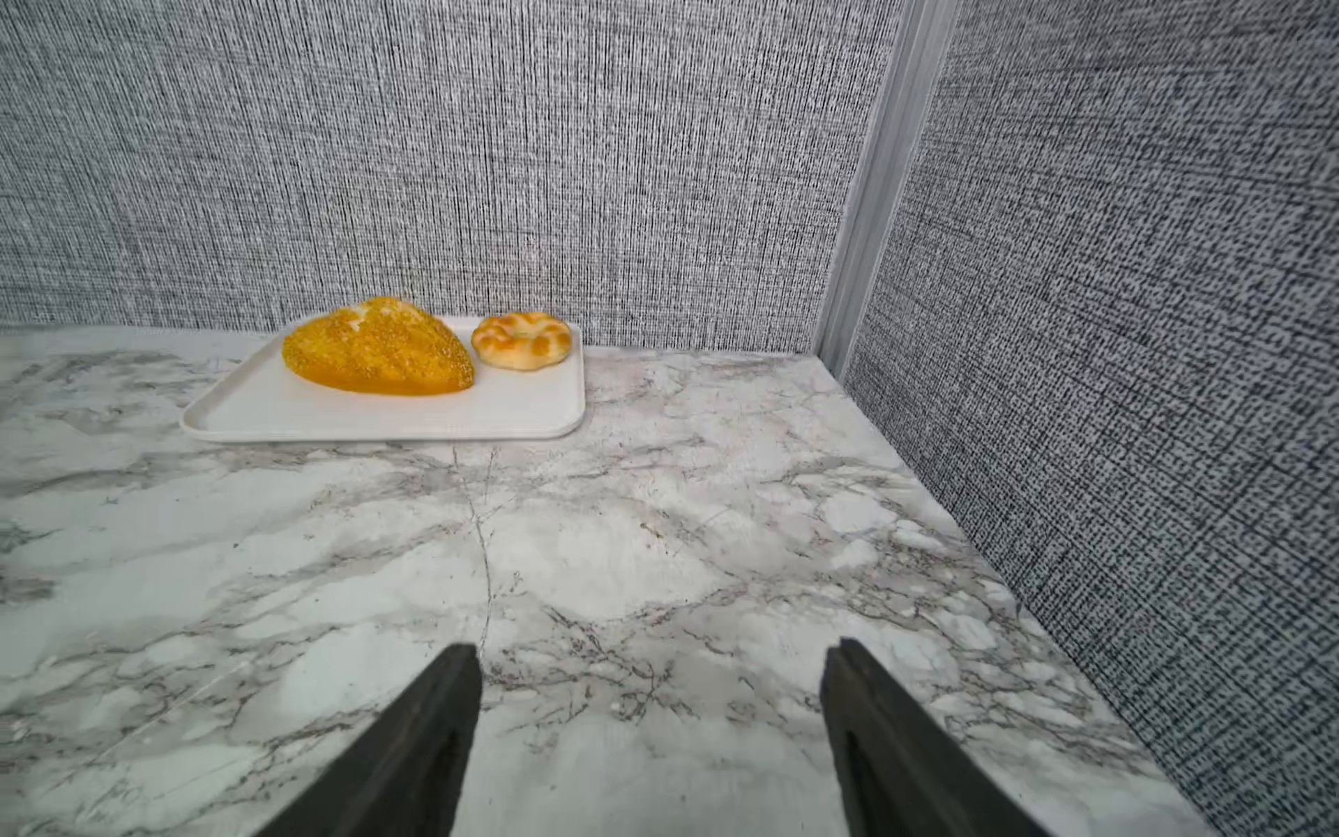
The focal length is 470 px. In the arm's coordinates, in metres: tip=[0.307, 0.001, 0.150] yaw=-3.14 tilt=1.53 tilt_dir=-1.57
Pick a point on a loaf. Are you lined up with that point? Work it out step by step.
Loaf: at (381, 347)
Where the gripper would land if it went straight down: below the image
Gap right in the image ≈ -0.235 m
Gap up in the image ≈ 0.319 m
Image right, in the arm's axes = (cos(yaw), sin(yaw)) = (cos(-3.14), sin(-3.14)) = (-1.000, -0.002)
Image up, in the arm's axes = (-sin(yaw), cos(yaw)) = (0.002, -1.000)
Move = gap right × image right + gap up × image up = -0.235 × (-1.000, -0.002) + 0.319 × (0.002, -1.000) = (0.236, -0.319) m
New position = tip + move = (0.307, 0.001) + (0.236, -0.319) = (0.543, -0.318) m
Length of the move = √(0.236² + (-0.319)²) = 0.397 m
Lined up (within 0.02 m)? 0.397 ≥ 0.02, so no
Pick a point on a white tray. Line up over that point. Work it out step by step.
White tray: at (363, 428)
Where the gripper would land if it went straight down: below the image
Gap right in the image ≈ -0.232 m
Gap up in the image ≈ 0.265 m
Image right, in the arm's axes = (cos(yaw), sin(yaw)) = (cos(-3.14), sin(-3.14)) = (-1.000, -0.002)
Image up, in the arm's axes = (-sin(yaw), cos(yaw)) = (0.002, -1.000)
Move = gap right × image right + gap up × image up = -0.232 × (-1.000, -0.002) + 0.265 × (0.002, -1.000) = (0.233, -0.265) m
New position = tip + move = (0.307, 0.001) + (0.233, -0.265) = (0.540, -0.264) m
Length of the move = √(0.233² + (-0.265)²) = 0.353 m
Lined up to begin with (within 0.02 m)? 0.353 ≥ 0.02, so no
